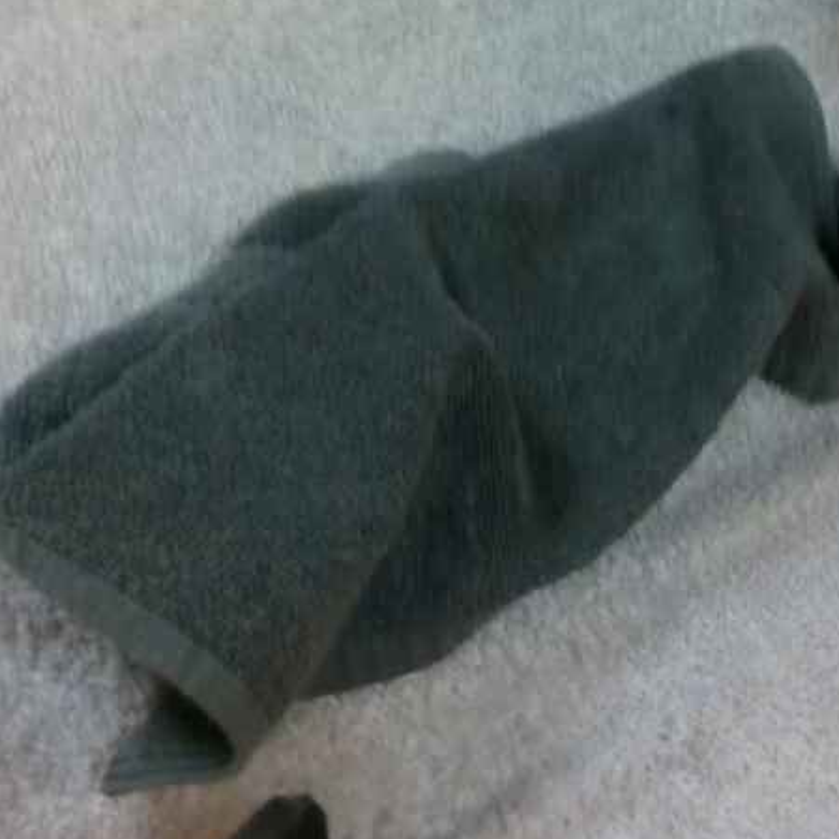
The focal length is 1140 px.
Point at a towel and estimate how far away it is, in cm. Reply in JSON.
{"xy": [448, 367], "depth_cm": 28.6}
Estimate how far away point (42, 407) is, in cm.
26.1
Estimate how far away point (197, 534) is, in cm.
25.5
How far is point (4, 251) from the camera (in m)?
0.285
